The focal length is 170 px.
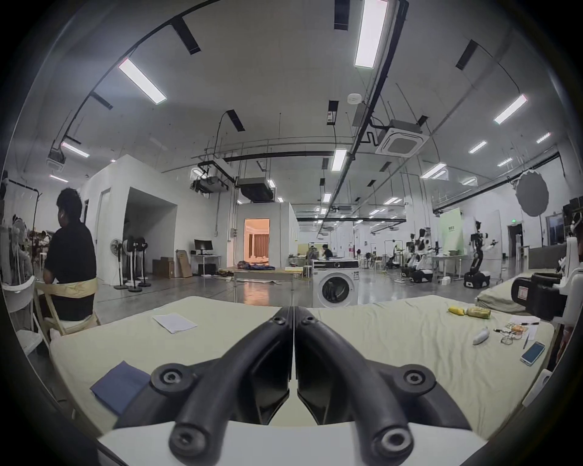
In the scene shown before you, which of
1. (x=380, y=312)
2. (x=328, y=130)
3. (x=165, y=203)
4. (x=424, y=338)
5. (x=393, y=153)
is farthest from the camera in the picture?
(x=328, y=130)

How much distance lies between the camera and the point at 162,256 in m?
4.419

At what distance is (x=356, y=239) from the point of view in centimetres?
806.3

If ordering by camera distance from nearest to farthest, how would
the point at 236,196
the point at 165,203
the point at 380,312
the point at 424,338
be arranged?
the point at 424,338 < the point at 380,312 < the point at 165,203 < the point at 236,196

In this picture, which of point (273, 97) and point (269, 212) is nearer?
point (273, 97)

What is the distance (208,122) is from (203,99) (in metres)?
1.131

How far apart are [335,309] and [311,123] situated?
6030 millimetres

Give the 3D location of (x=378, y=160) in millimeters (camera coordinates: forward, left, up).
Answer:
(7266, -4226, 3556)

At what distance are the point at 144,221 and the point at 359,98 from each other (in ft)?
23.650

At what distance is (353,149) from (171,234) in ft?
19.714

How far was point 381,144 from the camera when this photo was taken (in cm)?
323.5

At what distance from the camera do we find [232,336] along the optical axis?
630mm

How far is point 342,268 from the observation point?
6.721 feet

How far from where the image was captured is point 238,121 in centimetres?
496.9

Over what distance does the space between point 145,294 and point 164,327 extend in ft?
10.425

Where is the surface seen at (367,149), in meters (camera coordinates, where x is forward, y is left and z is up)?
(6.467, -3.302, 3.671)

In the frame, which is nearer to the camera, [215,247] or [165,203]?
[165,203]

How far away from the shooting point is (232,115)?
464.3cm

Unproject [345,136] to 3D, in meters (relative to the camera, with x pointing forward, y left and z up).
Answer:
(5.701, -2.036, 3.728)

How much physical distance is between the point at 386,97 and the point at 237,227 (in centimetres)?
745.1

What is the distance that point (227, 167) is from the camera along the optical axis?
15.514 feet

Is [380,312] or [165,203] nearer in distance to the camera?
[380,312]

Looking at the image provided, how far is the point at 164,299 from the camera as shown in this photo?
251.6 centimetres
